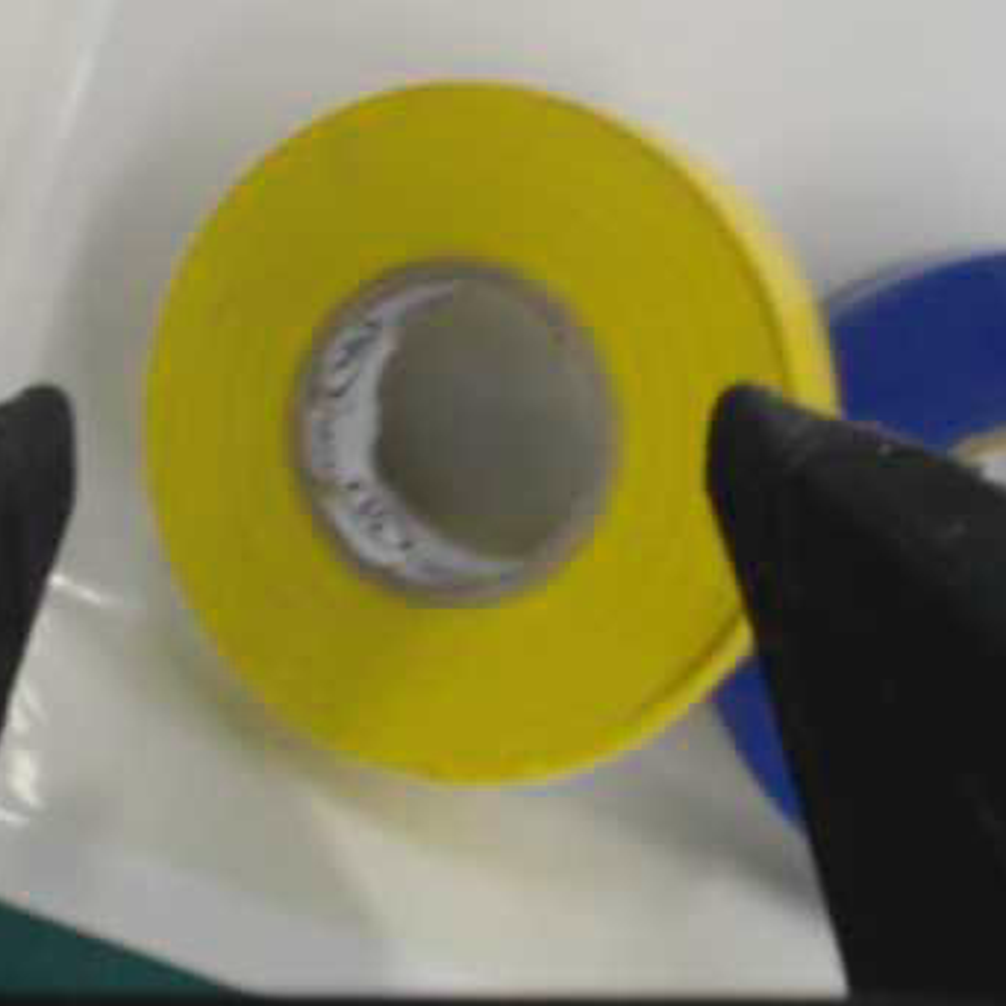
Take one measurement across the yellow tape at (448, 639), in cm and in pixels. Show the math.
Actual size ≈ 7.3 cm
Edge pixels: (344, 760), (590, 110)
Apparent size = √((590 − 344)² + (760 − 110)²) = 695 px
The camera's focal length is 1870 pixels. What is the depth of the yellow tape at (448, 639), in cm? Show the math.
Depth = focal length × actual size / apparent size = 1870 × 7.3 / 695 = 19.6 cm
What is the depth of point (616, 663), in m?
0.188
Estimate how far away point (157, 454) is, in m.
0.207
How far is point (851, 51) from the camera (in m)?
0.220
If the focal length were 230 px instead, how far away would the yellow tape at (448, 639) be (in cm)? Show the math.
Depth = focal length × actual size / apparent size = 230 × 7.3 / 695 = 2.4 cm
